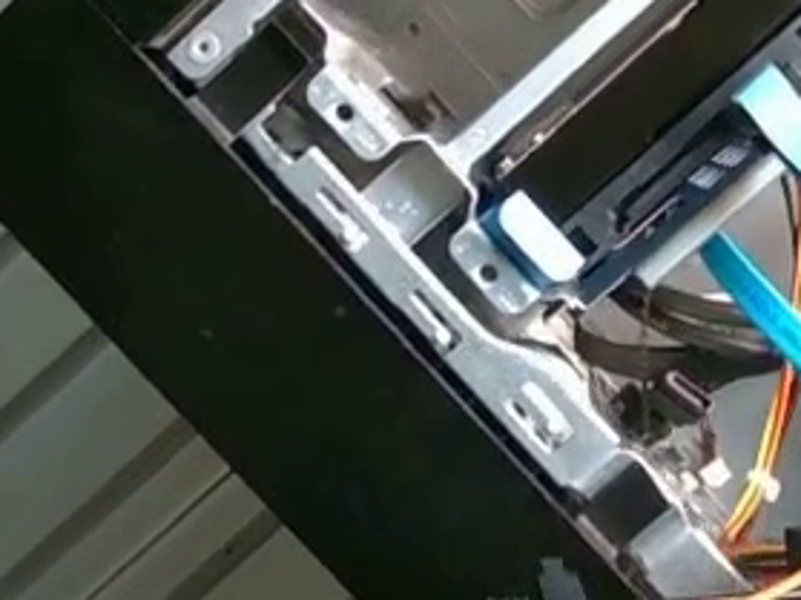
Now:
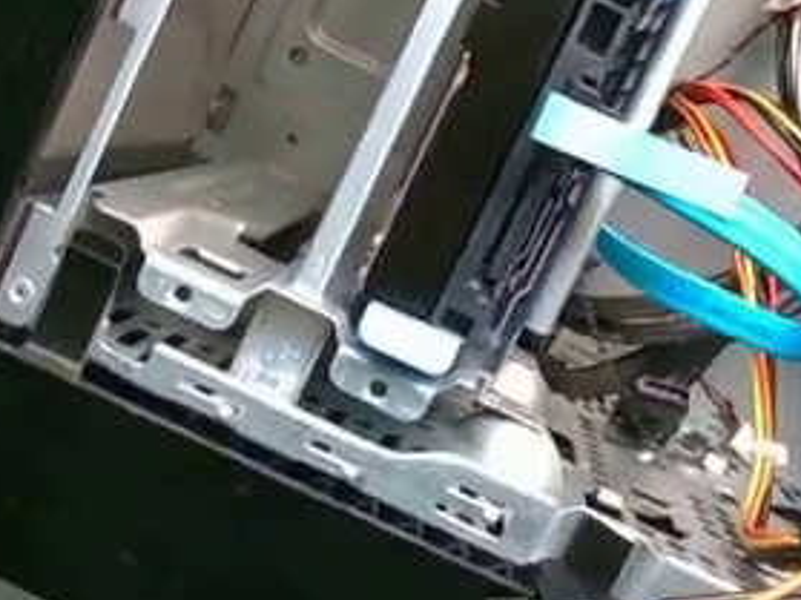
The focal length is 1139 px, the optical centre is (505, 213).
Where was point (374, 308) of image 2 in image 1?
[519, 197]
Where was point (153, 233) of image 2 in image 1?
[333, 48]
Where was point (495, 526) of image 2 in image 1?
[553, 440]
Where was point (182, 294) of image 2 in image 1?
[343, 113]
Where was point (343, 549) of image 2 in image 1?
[409, 403]
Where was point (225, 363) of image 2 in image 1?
[357, 192]
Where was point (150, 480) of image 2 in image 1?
[259, 269]
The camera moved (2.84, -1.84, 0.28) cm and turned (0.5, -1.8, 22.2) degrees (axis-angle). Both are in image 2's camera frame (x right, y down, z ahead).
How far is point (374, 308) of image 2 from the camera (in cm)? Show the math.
Match in image 1: (519, 197)
Lens distortion: small
Without the rotation = (519, 197) rotated by (-0.5, 1.8, -22.2) degrees = (549, 196)
Parallax in x = 549 − 374 = 175 px
Pixels from centre = 549 − 505 = 44 px
Depth = (focal length × move right − pixels from centre × move ahead) ÷ parallax = (1139 × 2.84 − 44 × 0.28) ÷ 175 = (3234.76 − 12.32) ÷ 175 = 3222.44 ÷ 175 = 18.4 cm
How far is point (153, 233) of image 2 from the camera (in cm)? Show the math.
Match in image 1: (333, 48)
Lens distortion: small
Without the rotation = (333, 48) rotated by (-0.5, 1.8, -22.2) degrees = (321, 129)
Parallax in x = 321 − 153 = 168 px
Pixels from centre = 321 − 505 = -184 px
Depth = (focal length × move right − pixels from centre × move ahead) ÷ parallax = (1139 × 2.84 − (-184) × 0.28) ÷ 168 = (3234.76 − (-51.52)) ÷ 168 = 3286.28 ÷ 168 = 19.6 cm
